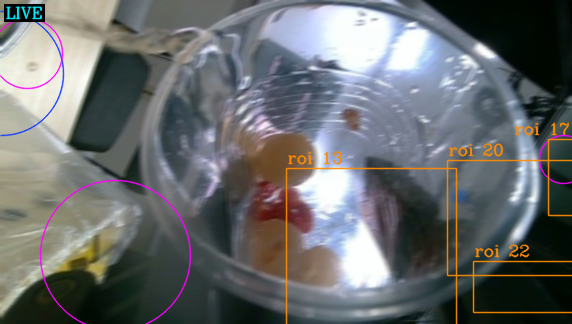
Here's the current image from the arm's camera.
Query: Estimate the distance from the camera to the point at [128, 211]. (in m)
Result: 0.255 m.
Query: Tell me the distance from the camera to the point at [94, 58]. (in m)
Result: 0.371 m.
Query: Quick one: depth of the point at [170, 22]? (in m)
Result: 1.385 m.
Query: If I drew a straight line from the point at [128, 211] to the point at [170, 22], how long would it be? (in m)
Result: 1.394 m.
